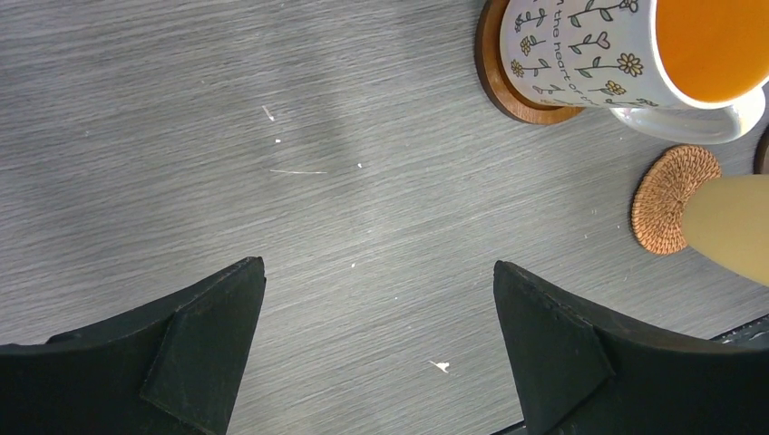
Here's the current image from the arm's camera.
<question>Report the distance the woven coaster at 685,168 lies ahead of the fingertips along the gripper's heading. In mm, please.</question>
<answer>~170mm</answer>
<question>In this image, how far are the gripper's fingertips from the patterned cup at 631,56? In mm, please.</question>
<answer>~142mm</answer>
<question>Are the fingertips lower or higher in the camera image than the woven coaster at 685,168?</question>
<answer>lower</answer>
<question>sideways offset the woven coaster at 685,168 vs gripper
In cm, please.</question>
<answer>26.5cm to the right</answer>
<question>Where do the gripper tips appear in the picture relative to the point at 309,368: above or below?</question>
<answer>above</answer>
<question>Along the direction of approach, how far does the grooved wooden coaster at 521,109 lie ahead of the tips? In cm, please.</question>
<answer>~15.5cm</answer>
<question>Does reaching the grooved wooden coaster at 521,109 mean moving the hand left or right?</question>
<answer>right</answer>
